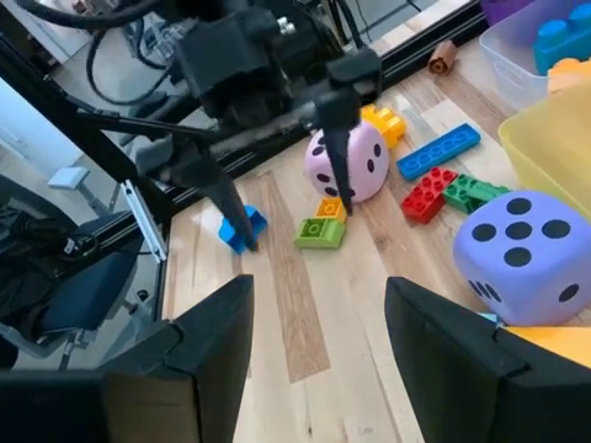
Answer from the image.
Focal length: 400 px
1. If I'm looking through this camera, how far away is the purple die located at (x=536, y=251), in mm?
281
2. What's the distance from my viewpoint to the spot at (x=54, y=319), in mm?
1308
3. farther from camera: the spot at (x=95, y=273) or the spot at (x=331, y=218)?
spot at (x=95, y=273)
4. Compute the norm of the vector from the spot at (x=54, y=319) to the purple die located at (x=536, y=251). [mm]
1447
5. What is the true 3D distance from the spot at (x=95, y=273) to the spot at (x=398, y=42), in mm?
1201
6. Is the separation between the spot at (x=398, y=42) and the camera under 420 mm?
No
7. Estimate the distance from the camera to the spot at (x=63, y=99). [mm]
574
